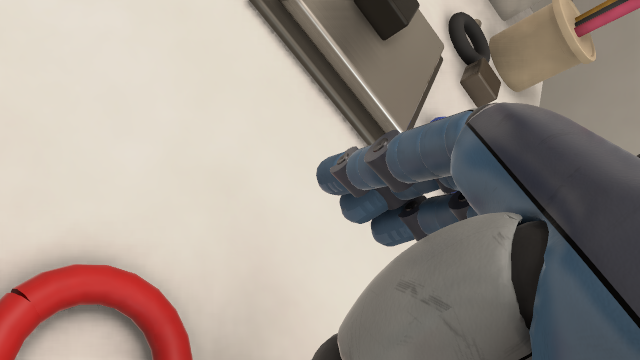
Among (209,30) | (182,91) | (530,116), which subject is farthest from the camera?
(209,30)

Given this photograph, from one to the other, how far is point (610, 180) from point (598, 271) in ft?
0.055

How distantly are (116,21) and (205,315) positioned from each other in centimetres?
15.4

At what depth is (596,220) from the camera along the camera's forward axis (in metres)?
0.070

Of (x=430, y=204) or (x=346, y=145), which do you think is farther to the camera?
(x=346, y=145)

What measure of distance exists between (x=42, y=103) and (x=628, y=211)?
23.0 cm

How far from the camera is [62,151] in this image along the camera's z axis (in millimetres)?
229

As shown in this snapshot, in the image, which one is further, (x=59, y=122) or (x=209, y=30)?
(x=209, y=30)

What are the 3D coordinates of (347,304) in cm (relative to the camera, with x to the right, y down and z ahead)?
(1.6, 7.5, 31.9)

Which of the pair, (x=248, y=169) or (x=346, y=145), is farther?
(x=346, y=145)

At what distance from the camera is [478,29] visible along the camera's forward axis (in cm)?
59.1

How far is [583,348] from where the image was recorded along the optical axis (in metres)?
0.062

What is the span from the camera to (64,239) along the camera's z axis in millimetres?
217

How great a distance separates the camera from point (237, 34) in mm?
332

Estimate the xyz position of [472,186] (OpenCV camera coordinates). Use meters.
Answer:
(0.029, 0.001, 0.101)

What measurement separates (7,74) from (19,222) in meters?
0.064

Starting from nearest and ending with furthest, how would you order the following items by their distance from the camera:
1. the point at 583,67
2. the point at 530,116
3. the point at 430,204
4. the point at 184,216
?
the point at 530,116 → the point at 430,204 → the point at 184,216 → the point at 583,67

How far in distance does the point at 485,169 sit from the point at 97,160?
7.53 inches

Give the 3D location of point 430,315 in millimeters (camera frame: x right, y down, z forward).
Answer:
(16, 20, 79)

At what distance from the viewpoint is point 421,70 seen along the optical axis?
0.439m

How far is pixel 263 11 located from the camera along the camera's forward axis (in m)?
0.349

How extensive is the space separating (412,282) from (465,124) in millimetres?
49

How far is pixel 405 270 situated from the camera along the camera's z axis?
0.085m
